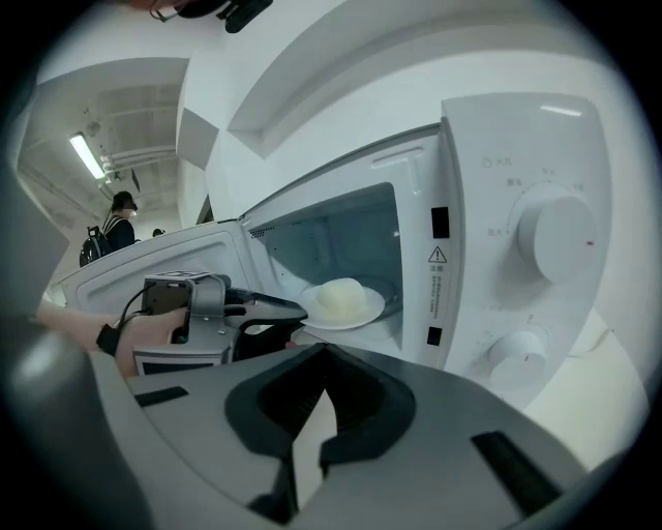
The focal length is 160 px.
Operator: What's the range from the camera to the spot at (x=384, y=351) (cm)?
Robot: Approx. 18.3cm.
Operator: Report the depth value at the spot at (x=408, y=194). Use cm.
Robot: Approx. 10.2cm.
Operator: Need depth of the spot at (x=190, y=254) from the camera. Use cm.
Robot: Approx. 21.1cm.
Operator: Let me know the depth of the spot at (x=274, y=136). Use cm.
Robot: Approx. 51.5cm.
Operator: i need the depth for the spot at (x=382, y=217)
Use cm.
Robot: Approx. 36.5cm.
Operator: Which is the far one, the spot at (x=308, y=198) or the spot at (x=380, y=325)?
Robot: The spot at (x=380, y=325).
